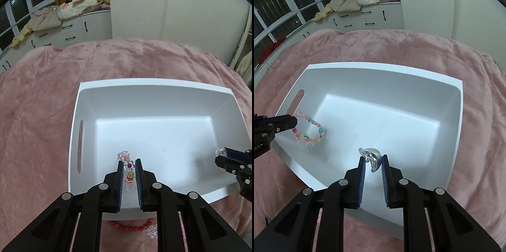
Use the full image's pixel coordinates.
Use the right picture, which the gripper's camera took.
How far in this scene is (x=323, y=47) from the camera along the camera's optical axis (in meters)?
0.377

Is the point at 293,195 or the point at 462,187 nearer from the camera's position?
the point at 462,187

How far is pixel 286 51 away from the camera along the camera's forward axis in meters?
0.578

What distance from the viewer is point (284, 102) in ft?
0.584

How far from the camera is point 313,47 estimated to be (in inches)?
15.59

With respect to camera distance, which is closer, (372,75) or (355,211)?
(355,211)

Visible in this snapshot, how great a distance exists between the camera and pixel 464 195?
0.437 ft

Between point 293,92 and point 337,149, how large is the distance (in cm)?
15.3

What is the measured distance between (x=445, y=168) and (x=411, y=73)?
113 millimetres

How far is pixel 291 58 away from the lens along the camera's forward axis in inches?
14.28

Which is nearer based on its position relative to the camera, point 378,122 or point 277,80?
point 378,122

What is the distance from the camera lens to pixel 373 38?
340 millimetres

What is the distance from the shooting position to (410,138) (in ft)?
0.660

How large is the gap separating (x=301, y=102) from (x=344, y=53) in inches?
8.74

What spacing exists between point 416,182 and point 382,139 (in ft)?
0.307

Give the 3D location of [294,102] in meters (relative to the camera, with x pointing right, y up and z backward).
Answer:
(-0.256, 0.074, -0.285)

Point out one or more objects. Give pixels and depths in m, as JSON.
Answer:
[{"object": "silver earring", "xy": [373, 158], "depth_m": 0.117}]

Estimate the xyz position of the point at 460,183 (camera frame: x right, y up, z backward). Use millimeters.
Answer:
(133, -91, -144)
